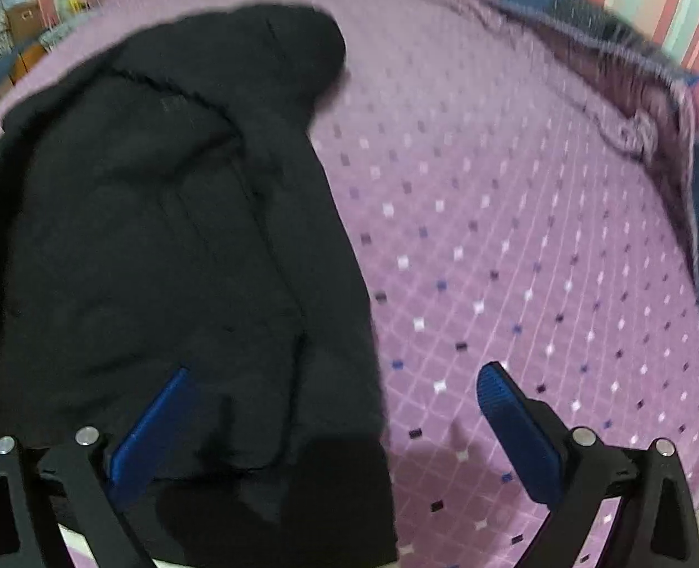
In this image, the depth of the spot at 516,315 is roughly 25.2 centimetres.
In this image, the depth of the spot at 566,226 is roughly 30.7 centimetres.
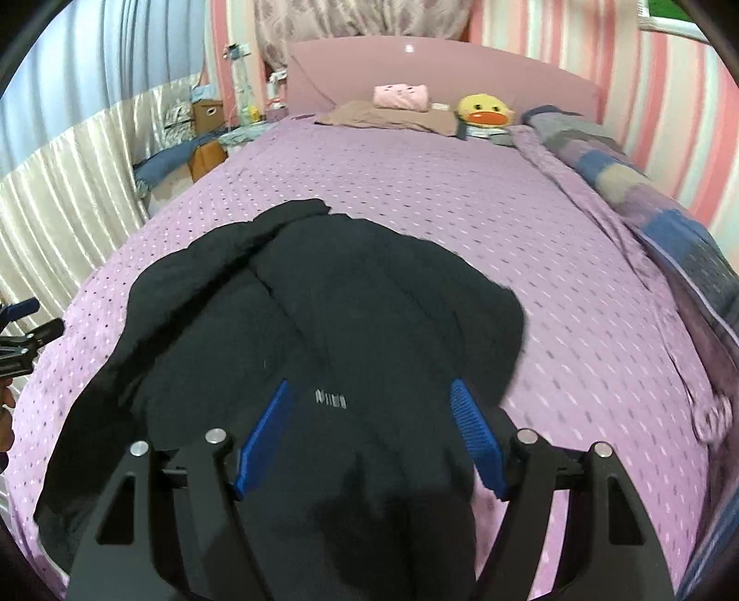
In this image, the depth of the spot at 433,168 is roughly 80.3 centimetres.
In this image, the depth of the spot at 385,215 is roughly 58.9 centimetres.
